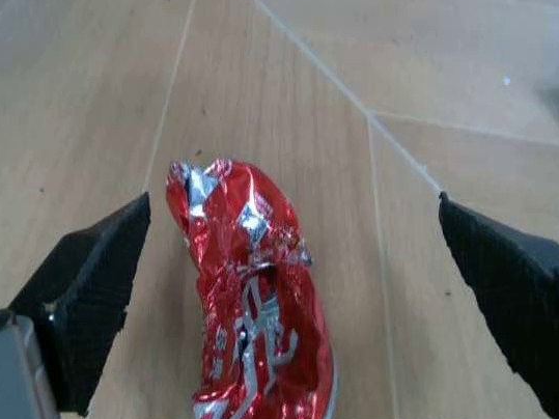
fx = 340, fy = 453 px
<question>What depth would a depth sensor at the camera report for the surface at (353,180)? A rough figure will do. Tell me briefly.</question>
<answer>Its depth is about 24 cm.</answer>
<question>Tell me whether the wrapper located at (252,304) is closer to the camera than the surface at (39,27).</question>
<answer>Yes.</answer>
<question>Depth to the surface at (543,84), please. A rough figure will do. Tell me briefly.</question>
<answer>31 cm or so.</answer>
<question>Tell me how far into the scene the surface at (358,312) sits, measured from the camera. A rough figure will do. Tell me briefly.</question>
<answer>Somewhere near 20 cm.</answer>
